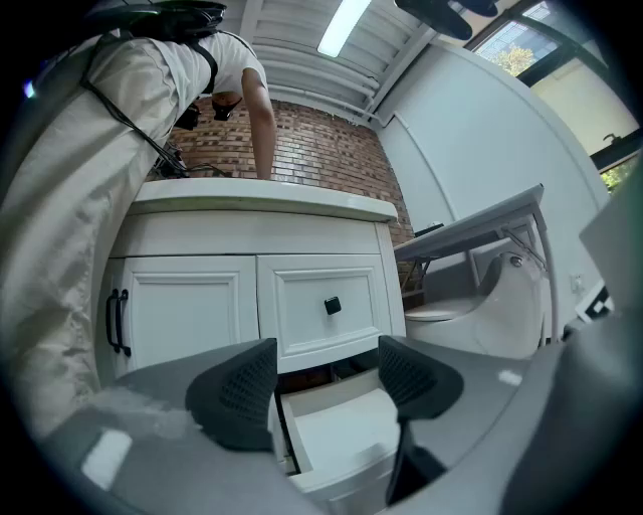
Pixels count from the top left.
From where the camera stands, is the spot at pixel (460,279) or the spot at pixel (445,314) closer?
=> Going with the spot at pixel (445,314).
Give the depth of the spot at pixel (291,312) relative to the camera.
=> It's about 27.1 centimeters away.
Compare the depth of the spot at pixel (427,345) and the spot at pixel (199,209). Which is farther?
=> The spot at pixel (199,209) is deeper.
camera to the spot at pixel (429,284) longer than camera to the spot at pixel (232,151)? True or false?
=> True
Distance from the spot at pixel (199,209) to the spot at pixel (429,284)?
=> Around 135.7 centimeters.
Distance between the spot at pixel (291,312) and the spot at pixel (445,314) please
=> Straight line: 56.2 centimeters.
